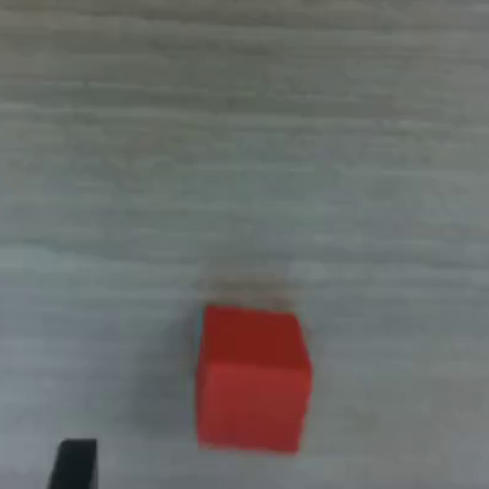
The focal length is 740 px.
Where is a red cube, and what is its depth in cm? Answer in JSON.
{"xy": [254, 368], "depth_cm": 17.2}
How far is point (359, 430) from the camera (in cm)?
21.4
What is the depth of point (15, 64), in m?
0.174
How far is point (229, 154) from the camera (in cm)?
18.2
